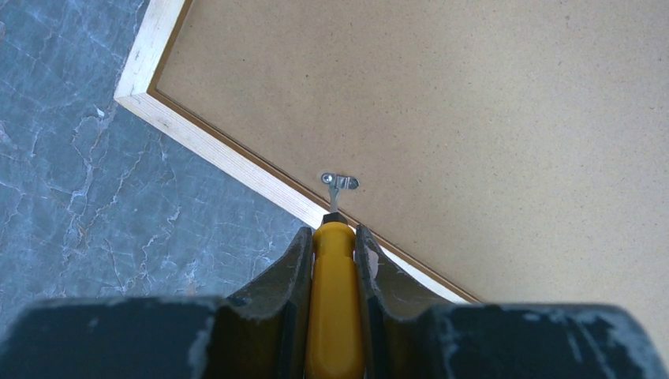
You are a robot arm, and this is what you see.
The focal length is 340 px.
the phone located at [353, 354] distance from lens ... no phone in view
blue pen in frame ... no
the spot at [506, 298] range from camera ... 23.0 centimeters
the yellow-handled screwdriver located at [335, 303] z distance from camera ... 9.6 centimeters
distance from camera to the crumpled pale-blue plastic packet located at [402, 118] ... crumpled pale-blue plastic packet not found
